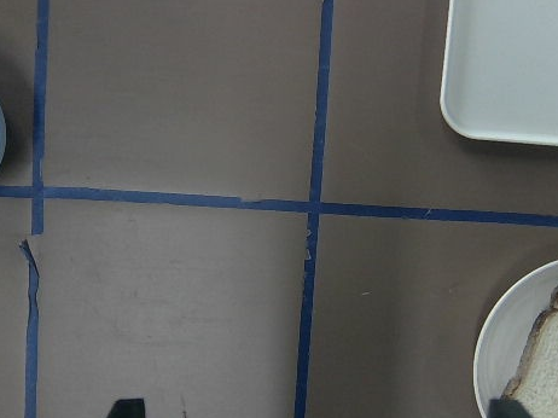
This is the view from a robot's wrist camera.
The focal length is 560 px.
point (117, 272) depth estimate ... 19.3 inches
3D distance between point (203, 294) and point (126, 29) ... 9.3 inches
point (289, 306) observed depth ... 19.6 inches
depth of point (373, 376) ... 19.8 inches
